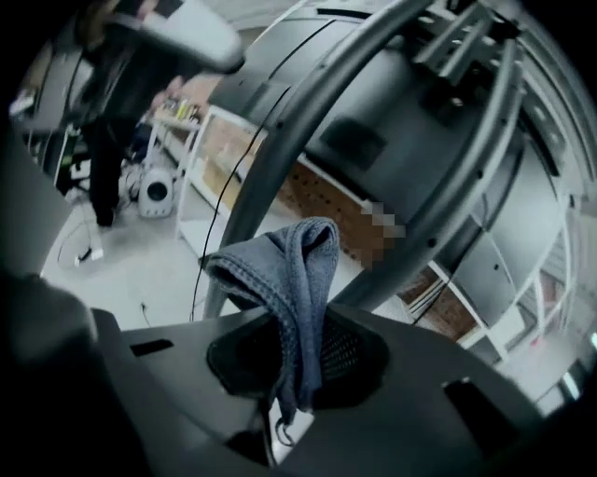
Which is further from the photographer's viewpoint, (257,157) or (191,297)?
(191,297)

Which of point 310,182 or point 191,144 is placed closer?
point 310,182

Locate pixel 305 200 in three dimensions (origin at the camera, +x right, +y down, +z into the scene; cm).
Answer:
(3.1, -29.2, 119.0)

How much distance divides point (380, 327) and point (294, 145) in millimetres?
199

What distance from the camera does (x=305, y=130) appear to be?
0.16 meters

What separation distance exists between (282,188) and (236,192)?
681 millimetres

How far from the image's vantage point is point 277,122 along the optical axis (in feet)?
0.51

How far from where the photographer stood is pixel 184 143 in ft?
5.25

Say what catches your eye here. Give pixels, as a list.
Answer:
- blue-grey cloth [297, 271]

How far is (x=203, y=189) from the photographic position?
714 mm

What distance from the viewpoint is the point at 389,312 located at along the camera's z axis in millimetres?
726

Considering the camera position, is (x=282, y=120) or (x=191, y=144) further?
(x=191, y=144)

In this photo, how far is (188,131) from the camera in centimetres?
138.4

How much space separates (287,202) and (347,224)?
1.828 ft

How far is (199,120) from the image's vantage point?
147.9 centimetres

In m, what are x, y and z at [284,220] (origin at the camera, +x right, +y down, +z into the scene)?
(-0.118, -0.095, 0.924)

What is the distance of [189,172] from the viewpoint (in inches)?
29.34

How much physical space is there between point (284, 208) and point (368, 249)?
0.77 meters
